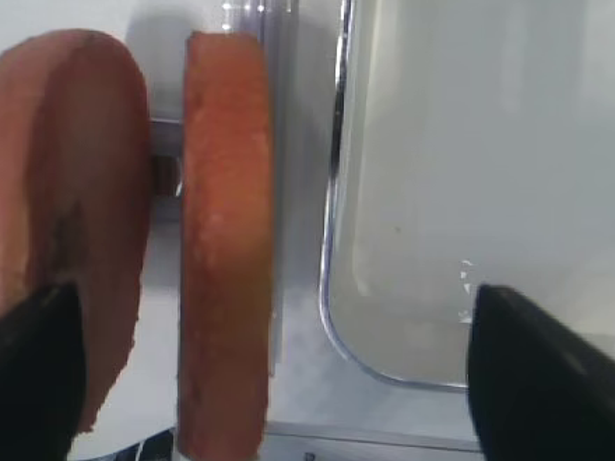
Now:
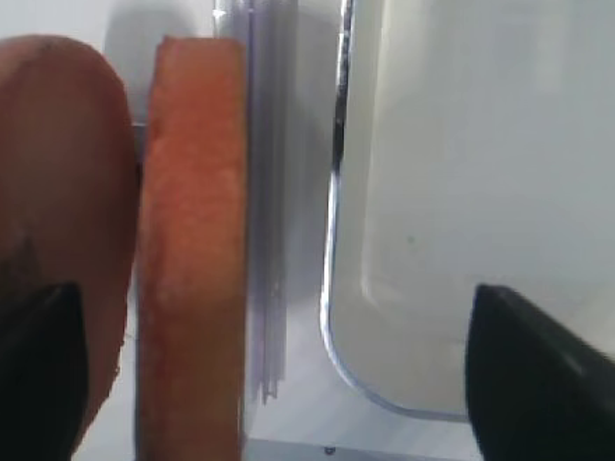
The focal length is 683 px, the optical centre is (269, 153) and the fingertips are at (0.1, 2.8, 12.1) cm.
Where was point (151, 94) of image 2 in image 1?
[187, 76]
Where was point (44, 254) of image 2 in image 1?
[89, 218]
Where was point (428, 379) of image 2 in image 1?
[415, 356]
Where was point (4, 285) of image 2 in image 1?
[61, 238]
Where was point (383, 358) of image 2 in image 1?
[374, 336]
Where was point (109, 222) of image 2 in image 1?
[133, 203]
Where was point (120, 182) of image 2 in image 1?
[140, 168]
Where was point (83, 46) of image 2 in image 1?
[115, 42]
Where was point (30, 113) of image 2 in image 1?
[79, 92]
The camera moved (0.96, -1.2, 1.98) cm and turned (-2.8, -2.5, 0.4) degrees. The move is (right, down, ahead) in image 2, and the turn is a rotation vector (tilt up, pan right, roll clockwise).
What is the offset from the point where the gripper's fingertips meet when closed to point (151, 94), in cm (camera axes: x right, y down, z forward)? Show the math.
Same point in image 1: (187, 76)
Lens distortion: small
Without the rotation = (187, 76) rotated by (2.8, 2.5, -0.4) degrees = (216, 43)
Parallax in x = 216 − 151 = 65 px
Pixels from centre = 216 − 269 = -53 px
Depth = (focal length × move right − pixels from centre × move ahead) / parallax = (683 × 0.96 − (-53) × 1.98) / 65 = (655.68 − (-104.94)) / 65 = 760.62 / 65 = 11.7 cm
Right of the camera = (x − centre x) × depth / focal length = (151 − 269) × 11.7 / 683 = -2.0 cm
Down from the camera = (y − centre y) × depth / focal length = (94 − 153) × 11.7 / 683 = -1.0 cm
From the fingertips = (right, down, depth) − fingertips = (-2.0, -1.0, 11.7) − (0.1, 2.8, 12.1) = (-2.1, -3.8, -0.4) cm
Is that point where the fingertips would close? no
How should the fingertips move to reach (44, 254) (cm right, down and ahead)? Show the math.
Same point in image 1: (89, 218)
Lens distortion: small
Without the rotation = (89, 218) rotated by (2.8, 2.5, -0.4) degrees = (121, 185)
Parallax in x = 121 − 44 = 77 px
Pixels from centre = 121 − 269 = -148 px
Depth = (focal length × move right − pixels from centre × move ahead) / parallax = (683 × 0.96 − (-148) × 1.98) / 77 = (655.68 − (-293.04)) / 77 = 948.72 / 77 = 12.3 cm
Right of the camera = (x − centre x) × depth / focal length = (44 − 269) × 12.3 / 683 = -4.1 cm
Down from the camera = (y − centre y) × depth / focal length = (254 − 153) × 12.3 / 683 = 1.8 cm
From the fingertips = (right, down, depth) − fingertips = (-4.1, 1.8, 12.3) − (0.1, 2.8, 12.1) = (-4.2, -1.0, 0.2) cm
Is that point where the fingertips would close? maybe
